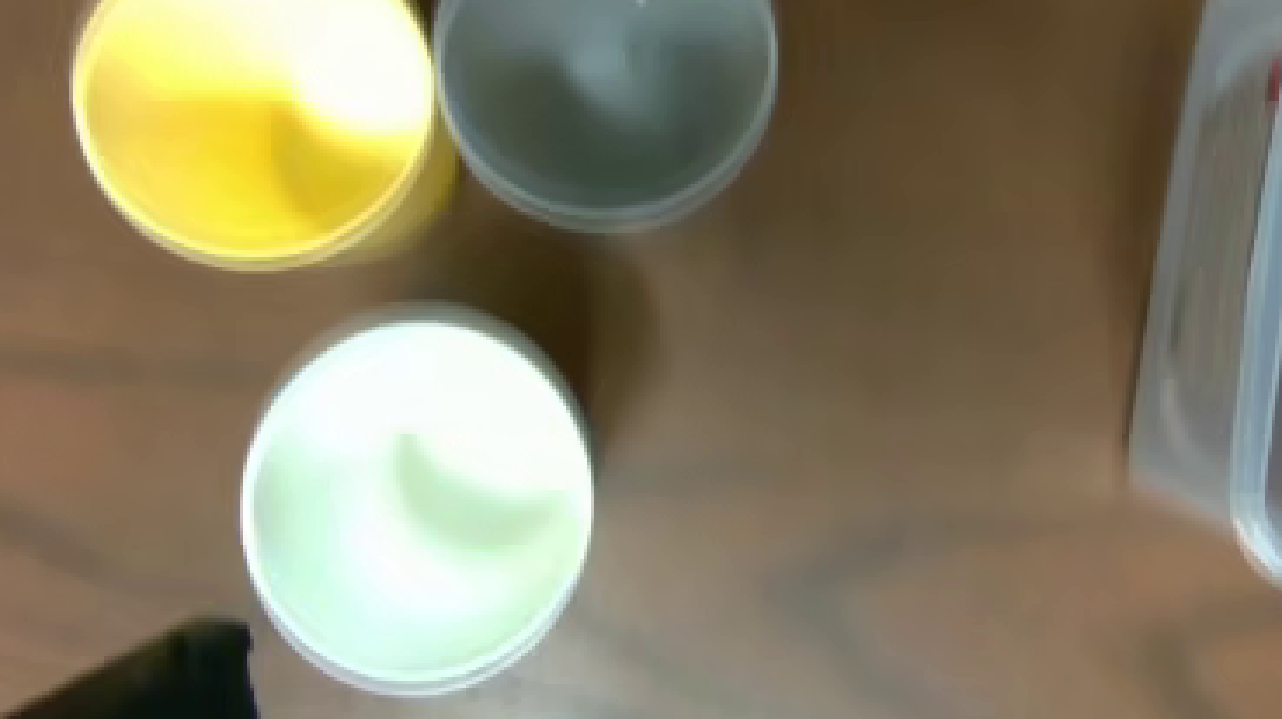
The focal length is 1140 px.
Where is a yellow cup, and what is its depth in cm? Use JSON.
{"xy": [251, 85], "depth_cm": 27.7}
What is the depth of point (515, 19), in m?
0.296
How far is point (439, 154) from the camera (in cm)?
28.0
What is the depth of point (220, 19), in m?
0.263
